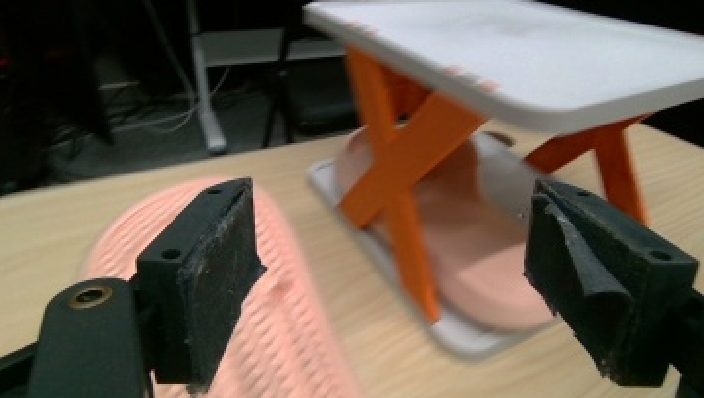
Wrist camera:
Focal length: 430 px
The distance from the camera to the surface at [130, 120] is 2.018m.
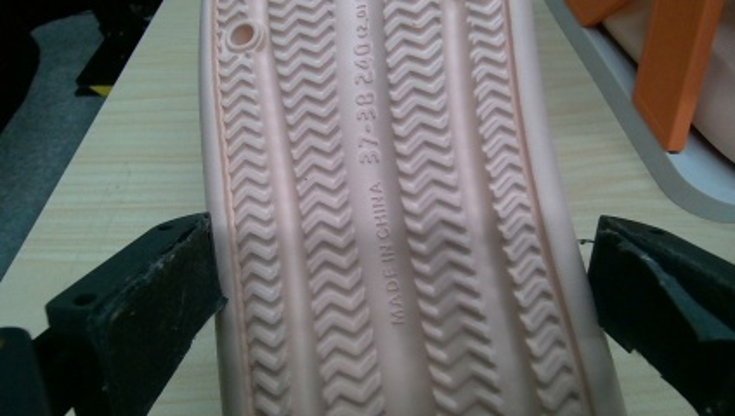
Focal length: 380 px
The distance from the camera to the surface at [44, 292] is 0.152m.
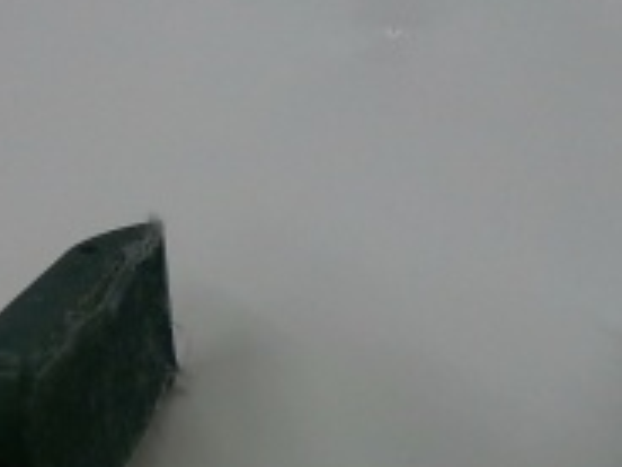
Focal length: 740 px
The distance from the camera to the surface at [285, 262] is 0.127m.
